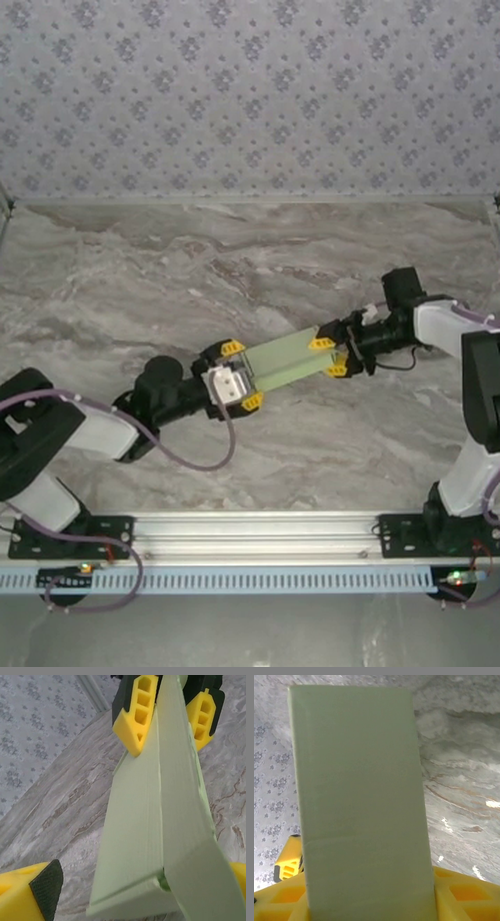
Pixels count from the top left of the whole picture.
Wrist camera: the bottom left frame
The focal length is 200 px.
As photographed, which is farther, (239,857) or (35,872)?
(239,857)

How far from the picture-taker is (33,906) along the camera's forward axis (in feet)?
0.244

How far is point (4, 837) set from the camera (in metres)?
0.416

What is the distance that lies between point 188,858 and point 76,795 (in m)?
0.340

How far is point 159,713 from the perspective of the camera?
148 millimetres

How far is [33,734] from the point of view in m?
0.597

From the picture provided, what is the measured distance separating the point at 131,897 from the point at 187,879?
4.3 cm

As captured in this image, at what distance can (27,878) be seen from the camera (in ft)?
0.246

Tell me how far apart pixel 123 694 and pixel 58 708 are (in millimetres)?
578

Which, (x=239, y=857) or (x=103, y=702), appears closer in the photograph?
(x=239, y=857)

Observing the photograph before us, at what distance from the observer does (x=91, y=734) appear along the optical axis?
601 mm

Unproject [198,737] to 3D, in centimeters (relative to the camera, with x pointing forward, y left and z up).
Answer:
(18.0, -7.0, 5.6)

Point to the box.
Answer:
[161, 829]

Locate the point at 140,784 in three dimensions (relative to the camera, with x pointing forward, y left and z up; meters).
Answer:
(0.148, -0.013, 0.010)

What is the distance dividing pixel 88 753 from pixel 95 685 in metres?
0.369

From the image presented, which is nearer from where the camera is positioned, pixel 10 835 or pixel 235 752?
pixel 235 752

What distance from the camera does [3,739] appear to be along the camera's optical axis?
21.14 inches

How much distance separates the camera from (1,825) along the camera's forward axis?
46.9 cm
